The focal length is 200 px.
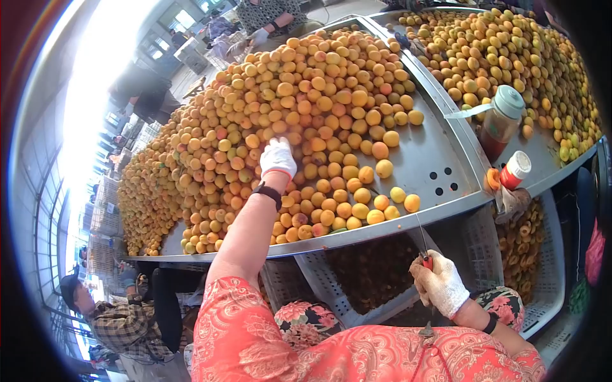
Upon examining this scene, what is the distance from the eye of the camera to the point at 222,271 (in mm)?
225

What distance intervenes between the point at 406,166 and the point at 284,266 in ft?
1.990

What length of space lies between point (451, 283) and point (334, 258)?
0.567 meters

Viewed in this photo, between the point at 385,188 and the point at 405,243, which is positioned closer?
the point at 385,188

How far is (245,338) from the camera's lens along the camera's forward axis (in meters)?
0.136

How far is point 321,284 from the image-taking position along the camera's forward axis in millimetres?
568

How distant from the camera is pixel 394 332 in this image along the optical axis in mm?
226

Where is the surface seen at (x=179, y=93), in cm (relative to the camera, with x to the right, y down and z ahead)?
(-303.5, -216.2, 331.5)

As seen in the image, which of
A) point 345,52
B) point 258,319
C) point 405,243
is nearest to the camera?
point 258,319

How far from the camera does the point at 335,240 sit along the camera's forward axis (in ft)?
1.233

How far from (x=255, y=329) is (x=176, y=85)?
5767 mm

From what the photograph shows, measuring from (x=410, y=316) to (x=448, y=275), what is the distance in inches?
21.23

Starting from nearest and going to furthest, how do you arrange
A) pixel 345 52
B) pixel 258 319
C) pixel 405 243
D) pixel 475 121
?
pixel 258 319
pixel 475 121
pixel 345 52
pixel 405 243

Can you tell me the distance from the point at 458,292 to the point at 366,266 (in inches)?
18.62

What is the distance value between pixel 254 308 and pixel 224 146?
0.482 metres

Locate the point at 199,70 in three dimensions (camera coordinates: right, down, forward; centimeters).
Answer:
(-259.4, -270.8, 333.9)

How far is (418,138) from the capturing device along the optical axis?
443mm

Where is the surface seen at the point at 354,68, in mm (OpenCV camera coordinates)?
(121, -344, 477)

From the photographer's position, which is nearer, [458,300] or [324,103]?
[458,300]

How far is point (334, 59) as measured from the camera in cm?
45.7

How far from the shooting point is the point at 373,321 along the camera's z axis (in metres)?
0.446

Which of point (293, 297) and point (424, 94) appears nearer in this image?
point (424, 94)

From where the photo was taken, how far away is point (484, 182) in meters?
0.277
